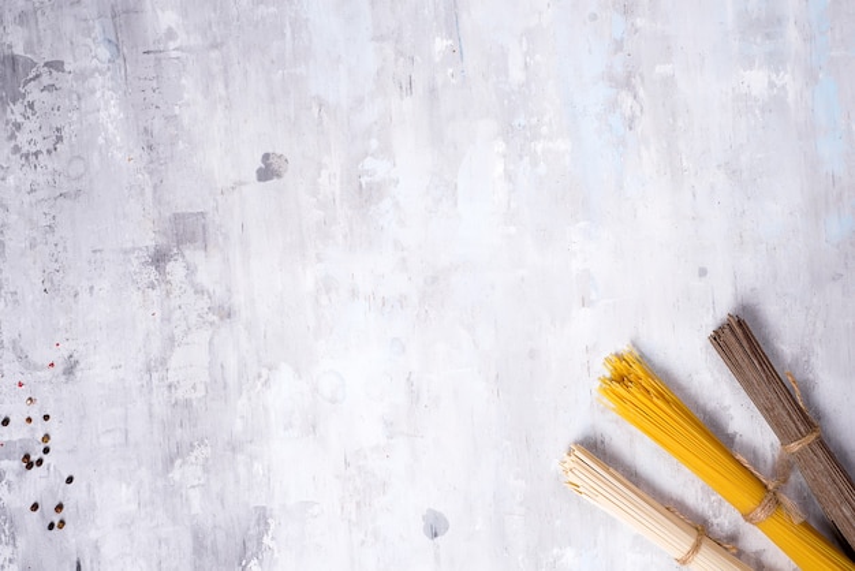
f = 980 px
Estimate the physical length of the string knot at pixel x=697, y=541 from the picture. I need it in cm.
5.1 centimetres
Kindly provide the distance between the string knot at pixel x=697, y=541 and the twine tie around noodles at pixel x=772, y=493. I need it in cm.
5.5 centimetres
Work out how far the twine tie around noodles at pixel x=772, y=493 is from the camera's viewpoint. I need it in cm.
60.6 centimetres
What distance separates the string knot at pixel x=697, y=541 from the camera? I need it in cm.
60.4 centimetres
